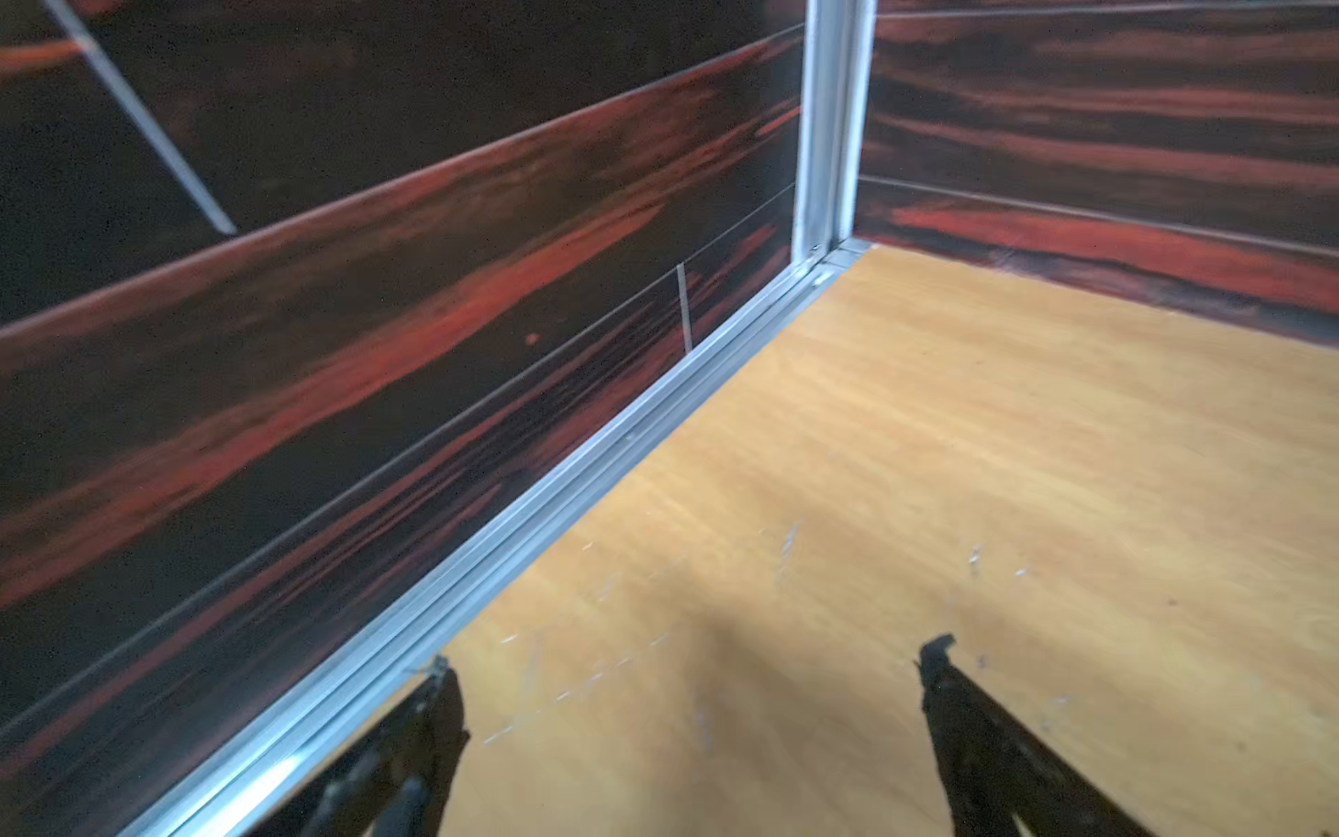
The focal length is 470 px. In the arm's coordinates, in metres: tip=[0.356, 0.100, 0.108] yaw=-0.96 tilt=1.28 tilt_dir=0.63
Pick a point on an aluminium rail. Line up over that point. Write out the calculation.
Aluminium rail: pixel (508, 521)
Spot straight below the gripper: (711, 804)
Gap right in the image ~ -0.119 m
Gap up in the image ~ 0.135 m
Image right, in the arm's axes = (cos(yaw), sin(yaw)) = (cos(-0.96), sin(-0.96)) = (0.574, -0.819)
Image up, in the arm's axes = (-sin(yaw), cos(yaw)) = (0.819, 0.574)
Move = gap right * image right + gap up * image up = -0.119 * (0.574, -0.819) + 0.135 * (0.819, 0.574) = (0.042, 0.175) m
New position = tip + move = (0.356, 0.100) + (0.042, 0.175) = (0.398, 0.275) m
Length of the move = sqrt(0.042**2 + 0.175**2) = 0.180 m
Lined up already (within 0.02 m)? 0.180 >= 0.02, so no
